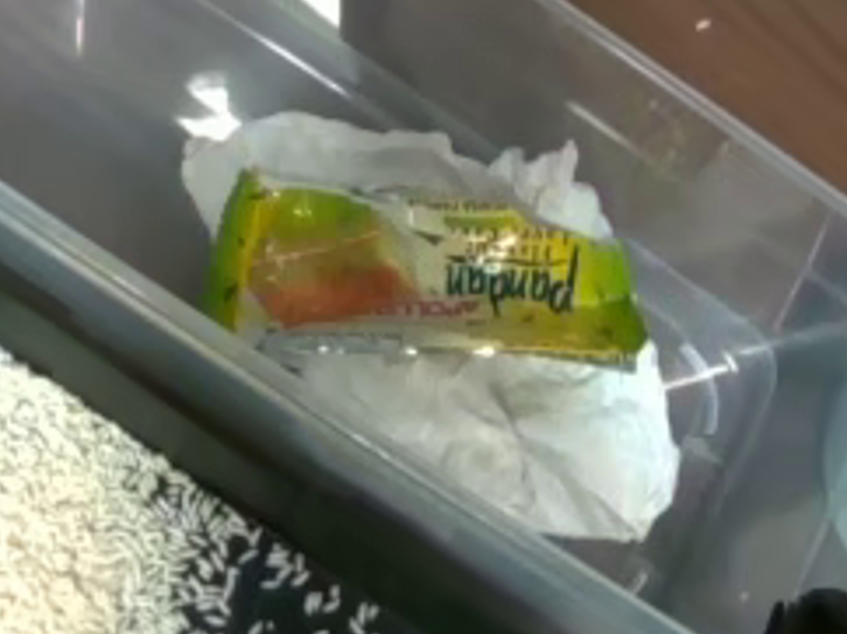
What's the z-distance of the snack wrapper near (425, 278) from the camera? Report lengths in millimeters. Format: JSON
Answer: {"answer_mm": 348}
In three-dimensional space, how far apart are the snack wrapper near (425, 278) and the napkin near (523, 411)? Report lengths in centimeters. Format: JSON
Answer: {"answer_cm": 5.3}
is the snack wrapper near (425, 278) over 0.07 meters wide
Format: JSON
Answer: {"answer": false}
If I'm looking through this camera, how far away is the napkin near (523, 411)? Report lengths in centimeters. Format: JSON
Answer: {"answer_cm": 35.5}
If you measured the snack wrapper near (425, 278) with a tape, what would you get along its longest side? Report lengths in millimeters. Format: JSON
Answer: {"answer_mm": 131}
